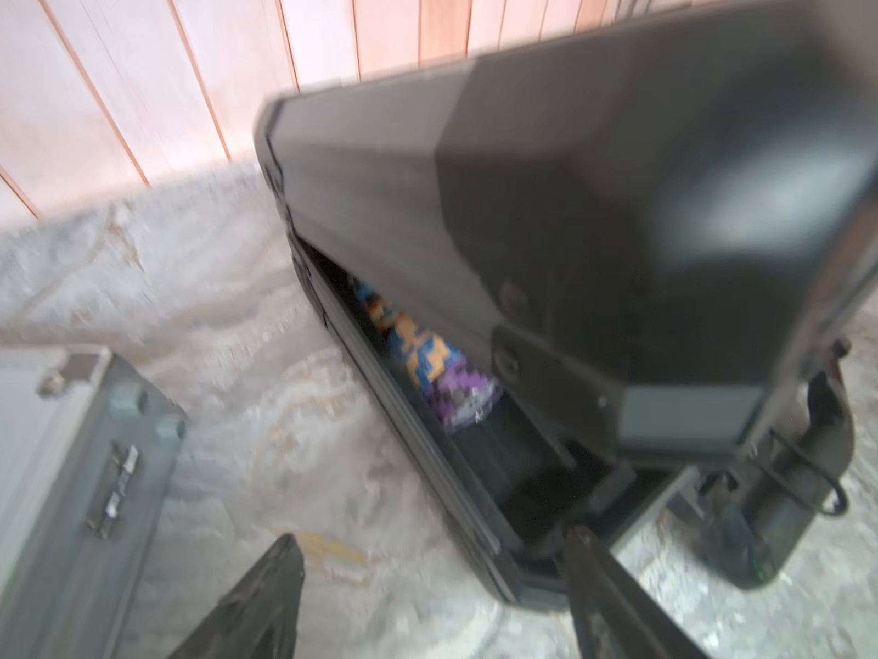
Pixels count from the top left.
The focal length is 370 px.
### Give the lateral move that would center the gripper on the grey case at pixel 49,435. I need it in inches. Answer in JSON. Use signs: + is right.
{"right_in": -5.1}

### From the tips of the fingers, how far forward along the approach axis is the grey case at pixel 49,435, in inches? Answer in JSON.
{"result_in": 1.4}

